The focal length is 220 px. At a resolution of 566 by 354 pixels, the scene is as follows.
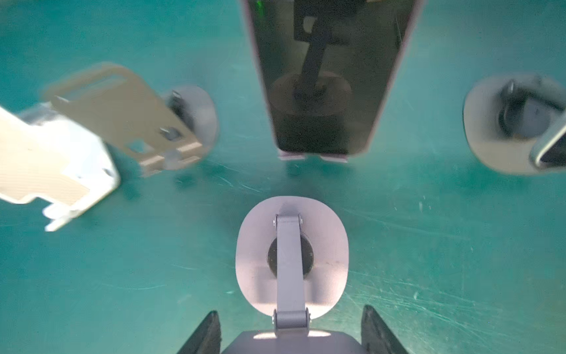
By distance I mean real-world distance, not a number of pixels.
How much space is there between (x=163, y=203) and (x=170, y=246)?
0.039 meters

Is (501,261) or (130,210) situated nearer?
(501,261)

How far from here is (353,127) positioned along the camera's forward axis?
0.442ft

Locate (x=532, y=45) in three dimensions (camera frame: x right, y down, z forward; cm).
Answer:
(21.9, -10.7, 19.8)

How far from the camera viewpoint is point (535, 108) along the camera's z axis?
177 millimetres

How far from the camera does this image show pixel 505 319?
0.502 feet

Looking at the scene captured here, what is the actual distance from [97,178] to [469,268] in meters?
0.325

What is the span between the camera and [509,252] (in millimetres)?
163

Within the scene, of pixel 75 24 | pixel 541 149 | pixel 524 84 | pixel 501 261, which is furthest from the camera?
pixel 75 24

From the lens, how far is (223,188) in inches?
8.22

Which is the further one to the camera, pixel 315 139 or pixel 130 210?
pixel 130 210

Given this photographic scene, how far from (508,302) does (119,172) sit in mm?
355

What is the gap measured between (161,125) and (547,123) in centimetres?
30.0

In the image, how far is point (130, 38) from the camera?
0.268 meters

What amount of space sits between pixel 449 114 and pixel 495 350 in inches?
6.83

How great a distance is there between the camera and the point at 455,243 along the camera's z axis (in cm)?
17.0

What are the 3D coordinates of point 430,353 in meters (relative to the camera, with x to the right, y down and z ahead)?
(0.110, 0.123, 0.155)

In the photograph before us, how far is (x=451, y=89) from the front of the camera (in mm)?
199

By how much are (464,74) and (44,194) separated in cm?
38.4

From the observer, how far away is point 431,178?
18.4 cm

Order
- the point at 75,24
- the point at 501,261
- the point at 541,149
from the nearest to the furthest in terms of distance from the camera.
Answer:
the point at 541,149, the point at 501,261, the point at 75,24

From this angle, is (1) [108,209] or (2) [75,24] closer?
(1) [108,209]

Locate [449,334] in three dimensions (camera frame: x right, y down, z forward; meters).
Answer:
(0.125, 0.110, 0.156)
